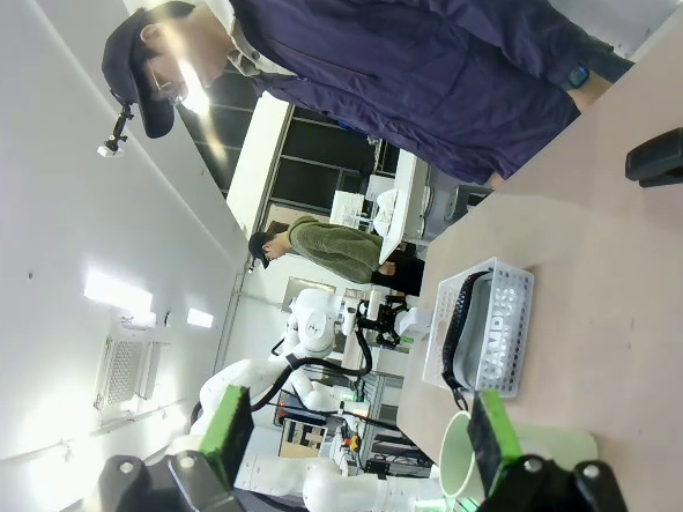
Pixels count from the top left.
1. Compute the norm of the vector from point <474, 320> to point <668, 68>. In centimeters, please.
45.7
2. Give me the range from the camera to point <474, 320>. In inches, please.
24.5
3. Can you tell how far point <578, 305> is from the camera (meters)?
0.464
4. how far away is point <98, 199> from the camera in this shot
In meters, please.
2.254
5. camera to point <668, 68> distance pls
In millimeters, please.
326
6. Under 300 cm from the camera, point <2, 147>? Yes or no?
yes
